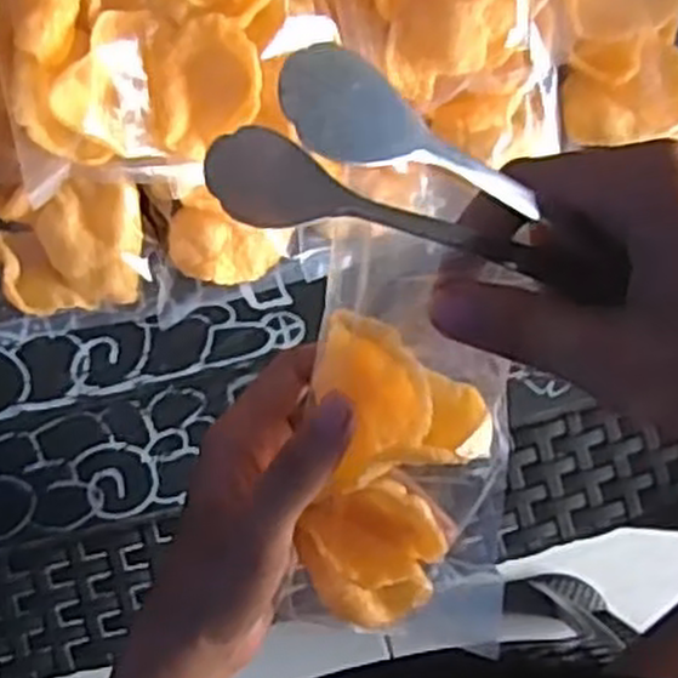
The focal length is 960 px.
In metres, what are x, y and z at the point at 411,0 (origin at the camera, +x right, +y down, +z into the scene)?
(0.029, -0.145, 0.428)

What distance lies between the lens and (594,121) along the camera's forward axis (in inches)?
19.24

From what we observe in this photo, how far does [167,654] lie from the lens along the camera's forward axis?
14.03 inches

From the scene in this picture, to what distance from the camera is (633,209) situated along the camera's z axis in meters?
0.268

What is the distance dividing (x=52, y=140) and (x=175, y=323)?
0.115m

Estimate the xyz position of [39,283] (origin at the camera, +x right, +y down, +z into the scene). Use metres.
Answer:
(-0.143, -0.026, 0.446)

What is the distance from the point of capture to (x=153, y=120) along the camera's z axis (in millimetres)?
411

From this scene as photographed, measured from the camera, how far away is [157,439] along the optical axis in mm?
457

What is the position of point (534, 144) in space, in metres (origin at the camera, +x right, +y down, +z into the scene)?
(0.092, -0.092, 0.481)

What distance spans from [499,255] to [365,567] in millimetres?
142

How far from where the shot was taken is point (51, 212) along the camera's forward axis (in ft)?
1.408

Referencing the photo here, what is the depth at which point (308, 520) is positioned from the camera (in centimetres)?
37.4

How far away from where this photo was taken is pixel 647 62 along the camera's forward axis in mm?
492

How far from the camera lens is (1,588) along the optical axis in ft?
1.416
